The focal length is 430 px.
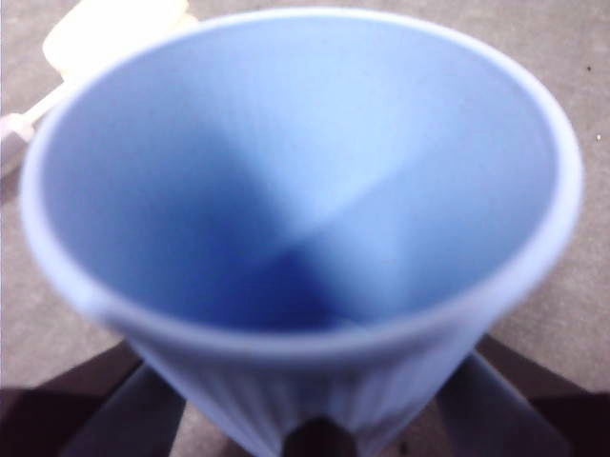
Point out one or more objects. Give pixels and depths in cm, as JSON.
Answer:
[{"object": "cup", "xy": [306, 189], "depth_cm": 11.9}]

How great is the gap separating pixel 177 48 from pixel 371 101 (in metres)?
0.043

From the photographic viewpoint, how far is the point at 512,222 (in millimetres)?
72

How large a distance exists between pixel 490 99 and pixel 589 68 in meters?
0.209

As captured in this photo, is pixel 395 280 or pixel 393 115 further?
pixel 395 280

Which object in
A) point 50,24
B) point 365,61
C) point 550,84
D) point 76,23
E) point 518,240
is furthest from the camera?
point 50,24

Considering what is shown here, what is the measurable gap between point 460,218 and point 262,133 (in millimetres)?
52

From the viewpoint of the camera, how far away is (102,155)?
0.267 feet

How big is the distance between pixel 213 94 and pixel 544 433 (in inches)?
3.95

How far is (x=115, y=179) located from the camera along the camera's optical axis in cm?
8.5

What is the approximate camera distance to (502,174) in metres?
0.077

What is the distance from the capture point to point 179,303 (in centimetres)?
10.7

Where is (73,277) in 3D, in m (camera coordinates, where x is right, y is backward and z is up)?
(-0.030, -0.054, -0.006)

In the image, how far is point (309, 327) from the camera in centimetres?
14.8

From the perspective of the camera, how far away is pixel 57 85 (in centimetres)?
25.4

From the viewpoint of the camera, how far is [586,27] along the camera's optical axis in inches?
10.32

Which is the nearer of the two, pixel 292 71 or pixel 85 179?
pixel 85 179

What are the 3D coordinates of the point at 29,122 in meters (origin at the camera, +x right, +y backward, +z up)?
(-0.143, -0.218, 0.053)
